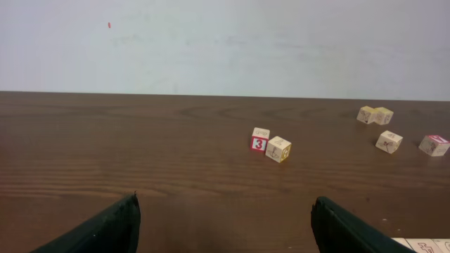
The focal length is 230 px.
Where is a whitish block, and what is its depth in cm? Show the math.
Position in the image: (277, 152)
Edge pixels: (268, 144), (288, 154)
Span in the image = sqrt((288 - 268)^2 + (154 - 144)^2) = 22 px
True span ≈ 3.9 cm
Distance from the camera = focal length * true span / span in the image = 230 * 3.9 / 22 = 40.8 cm
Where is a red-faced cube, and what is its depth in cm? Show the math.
Position in the image: (260, 136)
Edge pixels: (257, 149), (261, 129)
Span in the image = sqrt((261 - 257)^2 + (149 - 129)^2) = 20 px
True span ≈ 3.8 cm
Distance from the camera = focal length * true span / span in the image = 230 * 3.8 / 20 = 43.7 cm
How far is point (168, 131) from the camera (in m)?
0.457
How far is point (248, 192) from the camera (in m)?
0.329
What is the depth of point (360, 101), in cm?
64.6
